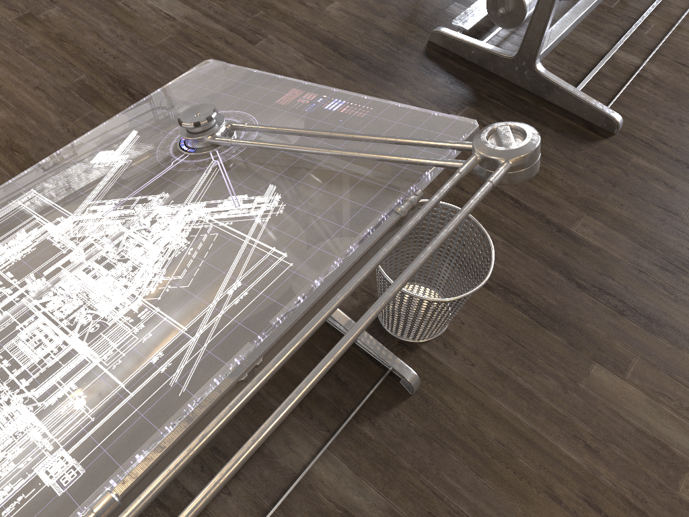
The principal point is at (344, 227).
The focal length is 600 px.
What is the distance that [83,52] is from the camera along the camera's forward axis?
2.72m

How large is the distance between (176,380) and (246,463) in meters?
0.90

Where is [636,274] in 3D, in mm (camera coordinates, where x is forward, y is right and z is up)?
(2136, 1048, -168)

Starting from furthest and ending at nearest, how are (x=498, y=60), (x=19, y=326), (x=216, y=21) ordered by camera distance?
(x=216, y=21) → (x=498, y=60) → (x=19, y=326)

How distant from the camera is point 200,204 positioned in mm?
1202

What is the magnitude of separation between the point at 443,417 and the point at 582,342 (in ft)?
1.81

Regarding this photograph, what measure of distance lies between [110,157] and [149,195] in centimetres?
23

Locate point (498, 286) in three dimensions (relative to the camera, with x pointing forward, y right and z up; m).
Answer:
(2.07, 0.54, -0.21)

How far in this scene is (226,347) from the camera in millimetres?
906

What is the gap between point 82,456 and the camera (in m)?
0.81

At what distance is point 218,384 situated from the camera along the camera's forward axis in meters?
0.87

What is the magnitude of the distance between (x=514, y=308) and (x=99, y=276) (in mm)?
1394

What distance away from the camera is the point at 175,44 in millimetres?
2794

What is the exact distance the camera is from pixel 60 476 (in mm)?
793

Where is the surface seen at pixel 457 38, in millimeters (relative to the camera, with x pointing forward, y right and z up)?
(2801, 530, 889)

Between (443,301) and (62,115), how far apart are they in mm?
1804

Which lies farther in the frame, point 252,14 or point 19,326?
point 252,14

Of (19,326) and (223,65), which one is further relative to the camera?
(223,65)

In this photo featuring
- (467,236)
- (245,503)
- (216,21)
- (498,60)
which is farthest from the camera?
(216,21)

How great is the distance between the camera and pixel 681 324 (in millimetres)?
2019

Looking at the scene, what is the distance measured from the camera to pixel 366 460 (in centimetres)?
169

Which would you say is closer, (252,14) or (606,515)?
(606,515)

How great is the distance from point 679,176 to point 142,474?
2.39 metres
